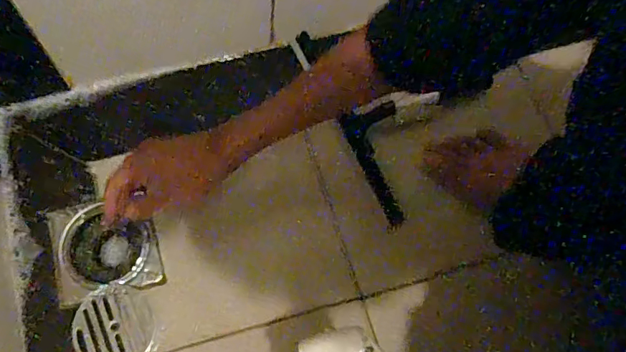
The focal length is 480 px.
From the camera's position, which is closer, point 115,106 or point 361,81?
point 361,81

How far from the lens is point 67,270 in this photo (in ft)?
1.75

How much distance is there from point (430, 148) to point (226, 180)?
0.23m

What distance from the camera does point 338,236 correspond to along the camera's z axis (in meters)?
0.57

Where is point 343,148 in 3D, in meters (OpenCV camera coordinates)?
(0.035, -0.031, 0.560)

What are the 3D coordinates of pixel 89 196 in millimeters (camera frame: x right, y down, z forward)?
(-276, 25, 569)

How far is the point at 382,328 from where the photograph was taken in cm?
54.3

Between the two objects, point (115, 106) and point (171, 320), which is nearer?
point (171, 320)

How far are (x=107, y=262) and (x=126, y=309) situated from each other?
2.67 inches

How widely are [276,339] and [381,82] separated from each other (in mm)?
298

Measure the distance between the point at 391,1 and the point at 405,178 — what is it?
0.651 feet

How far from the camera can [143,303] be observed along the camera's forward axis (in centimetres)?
52.4

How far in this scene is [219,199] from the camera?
567 millimetres

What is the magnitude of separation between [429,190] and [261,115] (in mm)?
209

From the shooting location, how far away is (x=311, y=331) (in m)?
0.53

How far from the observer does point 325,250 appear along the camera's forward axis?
565 mm

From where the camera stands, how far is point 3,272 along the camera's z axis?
508 mm

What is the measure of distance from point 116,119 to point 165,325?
0.888 feet

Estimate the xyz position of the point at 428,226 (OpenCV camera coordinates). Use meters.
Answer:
(0.130, 0.058, 0.562)

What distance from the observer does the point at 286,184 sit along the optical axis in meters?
0.57
